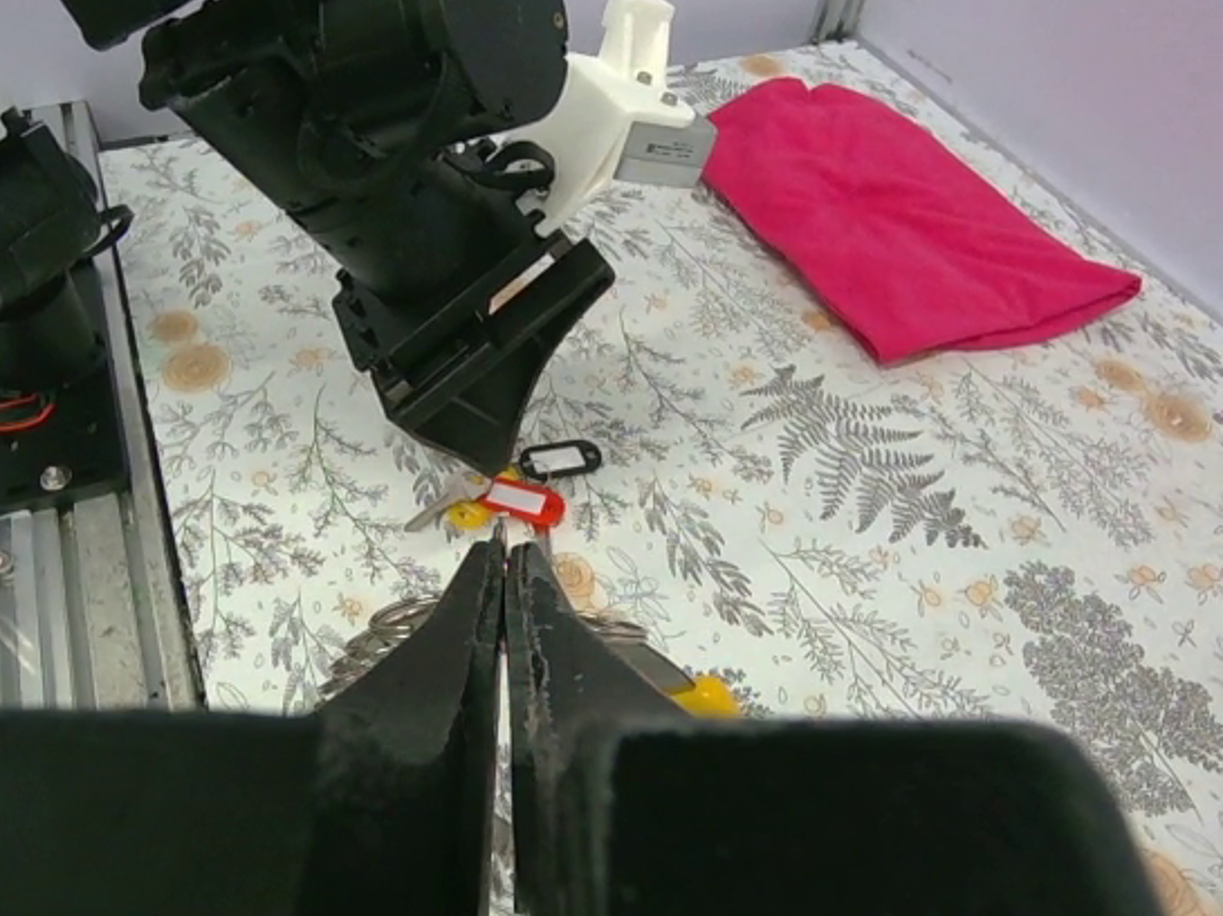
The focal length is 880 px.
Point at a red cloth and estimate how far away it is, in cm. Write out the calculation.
Pixel: (912, 248)
Opposite edges: (714, 115), (1038, 340)
Size in the image = √((1038 − 714)² + (340 − 115)²) = 394 px
Actual size ≈ 29.3 cm
Depth = focal length × actual size ÷ size in the image = 880 × 29.3 ÷ 394 = 65.4 cm
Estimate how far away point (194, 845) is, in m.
0.031
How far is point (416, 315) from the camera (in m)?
0.316
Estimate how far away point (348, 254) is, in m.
0.301
